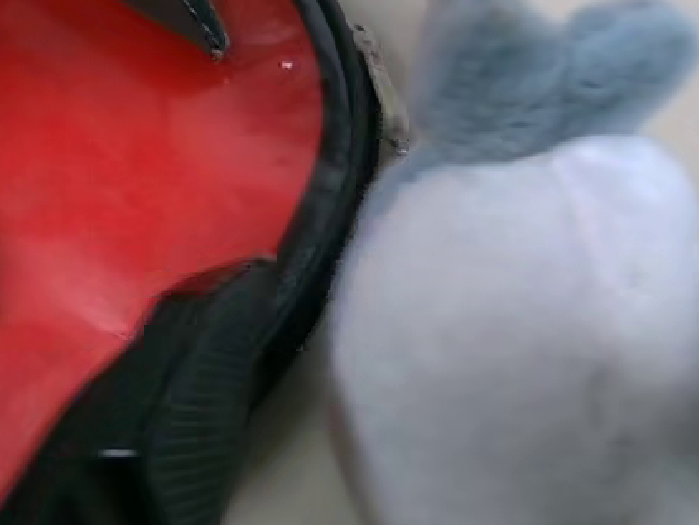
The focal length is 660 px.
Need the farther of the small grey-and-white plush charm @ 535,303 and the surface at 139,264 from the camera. The surface at 139,264.
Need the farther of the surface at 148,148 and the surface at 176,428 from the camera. The surface at 148,148.
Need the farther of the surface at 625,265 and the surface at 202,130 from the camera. The surface at 202,130.
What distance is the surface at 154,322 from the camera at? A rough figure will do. Looks like 78 mm.
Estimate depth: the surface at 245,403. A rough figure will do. About 87 mm.
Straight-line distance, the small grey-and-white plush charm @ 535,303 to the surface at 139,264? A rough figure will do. Around 85 mm, point to point.
